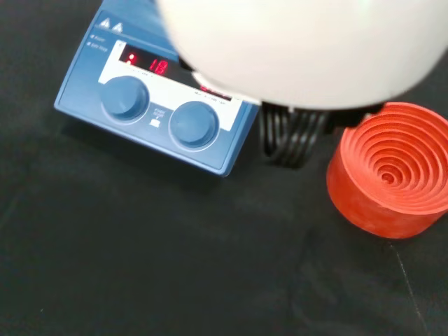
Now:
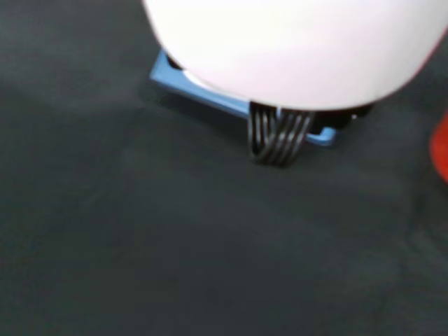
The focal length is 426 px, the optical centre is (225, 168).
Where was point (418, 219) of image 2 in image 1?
[305, 250]
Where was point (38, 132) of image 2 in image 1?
out of view
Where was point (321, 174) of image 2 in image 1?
[219, 206]
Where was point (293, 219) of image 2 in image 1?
[189, 252]
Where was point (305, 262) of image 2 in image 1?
[196, 296]
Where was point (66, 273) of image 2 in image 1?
out of view
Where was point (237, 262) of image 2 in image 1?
[131, 298]
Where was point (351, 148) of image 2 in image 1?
[250, 179]
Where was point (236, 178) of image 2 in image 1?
[137, 210]
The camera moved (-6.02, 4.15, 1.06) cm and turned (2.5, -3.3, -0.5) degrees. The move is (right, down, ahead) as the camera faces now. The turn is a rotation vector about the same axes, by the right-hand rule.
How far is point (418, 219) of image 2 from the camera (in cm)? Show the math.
Match in image 1: (305, 250)
Lens distortion: small
Corrected for the turn = (305, 250) rotated by (-2.5, 3.3, 0.5) degrees = (331, 271)
Parallax in x = 331 − 418 = -87 px
Pixels from centre = 331 − 225 = 106 px
Depth = (focal length × move right − pixels from centre × move ahead) ÷ parallax = (426 × (-6.02) − 106 × 1.06) ÷ (-87) = (-2564.52 − 112.36) ÷ (-87) = -2676.88 ÷ (-87) = 30.8 cm
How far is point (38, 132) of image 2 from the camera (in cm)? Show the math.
Match in image 1: out of view, so can't triangulate
Depth ≈ 36.9 cm
